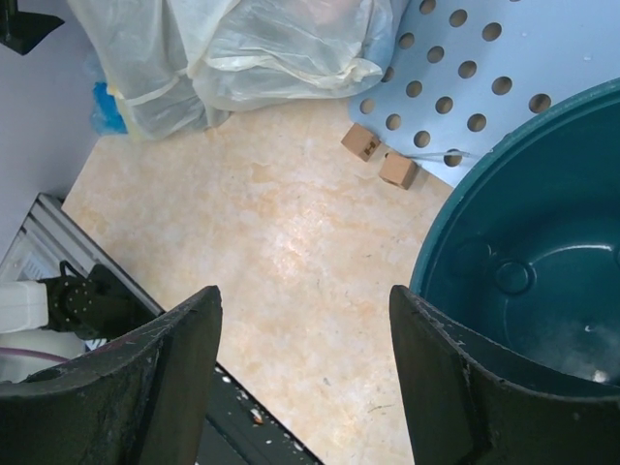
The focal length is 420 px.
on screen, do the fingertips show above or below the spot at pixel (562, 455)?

above

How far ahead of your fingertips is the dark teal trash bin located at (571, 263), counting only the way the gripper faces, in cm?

16.2cm

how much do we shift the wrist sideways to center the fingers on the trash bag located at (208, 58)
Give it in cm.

10.7cm to the left

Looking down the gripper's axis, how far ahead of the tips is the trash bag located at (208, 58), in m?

0.340m

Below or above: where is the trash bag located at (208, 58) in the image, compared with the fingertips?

above

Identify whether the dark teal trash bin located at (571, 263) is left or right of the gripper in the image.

right

